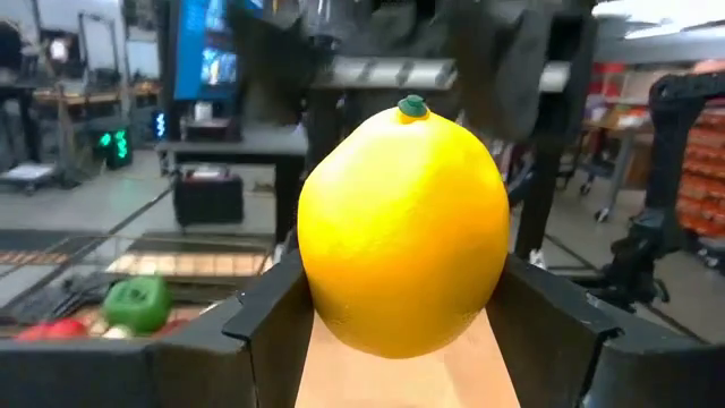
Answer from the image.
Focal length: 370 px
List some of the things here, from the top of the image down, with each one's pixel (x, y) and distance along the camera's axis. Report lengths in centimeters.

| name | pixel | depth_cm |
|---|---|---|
| computer monitor | [62, 48] | 421.2 |
| computer monitor | [205, 57] | 118.6 |
| black storage box | [203, 196] | 308.1 |
| red tomato | [65, 328] | 41.7 |

